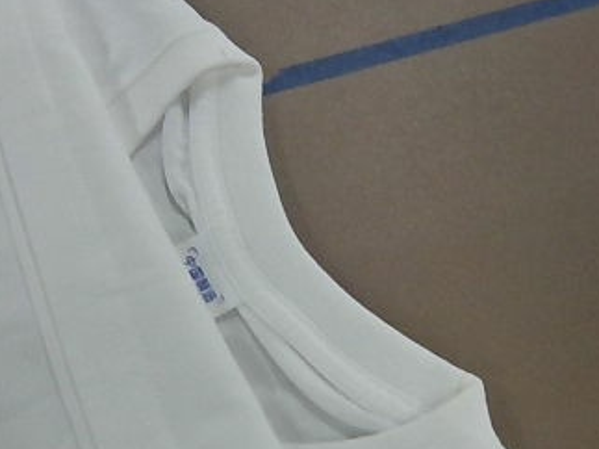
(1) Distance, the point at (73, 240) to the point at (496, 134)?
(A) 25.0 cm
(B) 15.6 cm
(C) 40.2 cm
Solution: (B) 15.6 cm
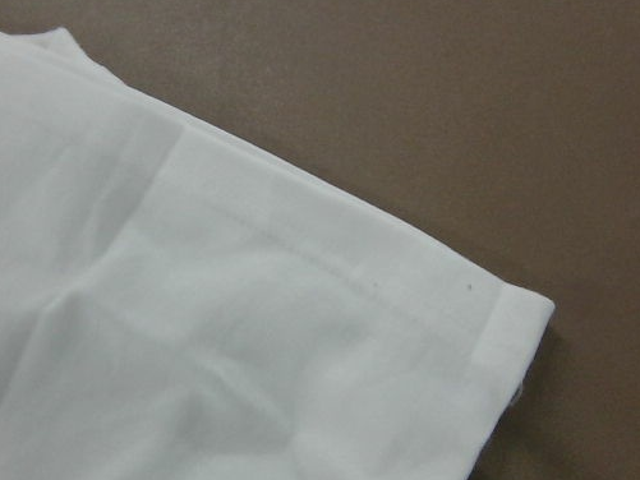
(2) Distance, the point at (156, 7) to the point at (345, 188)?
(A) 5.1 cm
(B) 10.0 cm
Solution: (B) 10.0 cm
